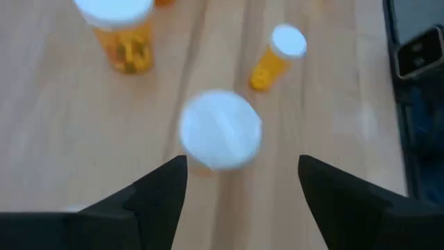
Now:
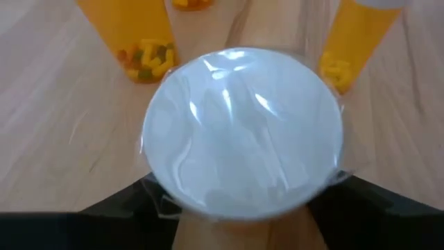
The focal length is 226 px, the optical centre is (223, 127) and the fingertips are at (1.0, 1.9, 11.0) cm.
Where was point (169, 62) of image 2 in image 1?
[147, 59]
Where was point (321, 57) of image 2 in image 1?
[255, 68]
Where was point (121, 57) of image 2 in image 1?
[108, 50]
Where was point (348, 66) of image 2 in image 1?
[269, 74]
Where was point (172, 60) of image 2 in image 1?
[149, 57]
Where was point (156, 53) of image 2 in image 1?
[135, 49]
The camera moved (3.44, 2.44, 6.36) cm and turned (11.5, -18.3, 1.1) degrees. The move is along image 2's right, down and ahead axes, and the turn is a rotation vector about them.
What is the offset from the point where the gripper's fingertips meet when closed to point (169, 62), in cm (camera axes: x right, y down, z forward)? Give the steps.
Match in image 1: (147, 59)
Lens distortion: small
With the camera's turn undone = (147, 59) rotated by (-11.5, 18.3, -1.1) degrees = (223, 109)
Parallax in x = 223 − 169 = 54 px
Pixels from centre = 223 − 223 = 0 px
Depth = (focal length × move right − pixels from centre × move ahead) / parallax = (226 × 3.44 − 0 × 6.36) / 54 = (777.44 − 0) / 54 = 777.44 / 54 = 14.4 cm
Right of the camera = (x − centre x) × depth / focal length = (169 − 223) × 14.4 / 226 = -3.4 cm
Down from the camera = (y − centre y) × depth / focal length = (62 − 127) × 14.4 / 226 = -4.1 cm
From the fingertips = (right, down, depth) − fingertips = (-3.4, -4.1, 14.4) − (1.0, 1.9, 11.0) = (-4.4, -6.0, 3.4) cm
Between the fingers? no
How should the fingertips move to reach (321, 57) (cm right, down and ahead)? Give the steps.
Match in image 1: (255, 68)
Lens distortion: small
With the camera's turn undone = (255, 68) rotated by (-11.5, 18.3, -1.1) degrees = (332, 110)
Parallax in y = 110 − 57 = 53 px
Pixels from centre = 110 − 127 = -17 px
Depth = (focal length × move down − pixels from centre × move ahead) / parallax = (226 × 2.44 − (-17) × 6.36) / 53 = (551.44 − (-108.12)) / 53 = 659.56 / 53 = 12.4 cm
Right of the camera = (x − centre x) × depth / focal length = (321 − 223) × 12.4 / 226 = 5.4 cm
Down from the camera = (y − centre y) × depth / focal length = (57 − 127) × 12.4 / 226 = -3.8 cm
From the fingertips = (right, down, depth) − fingertips = (5.4, -3.8, 12.4) − (1.0, 1.9, 11.0) = (4.4, -5.7, 1.4) cm
Between the fingers? no
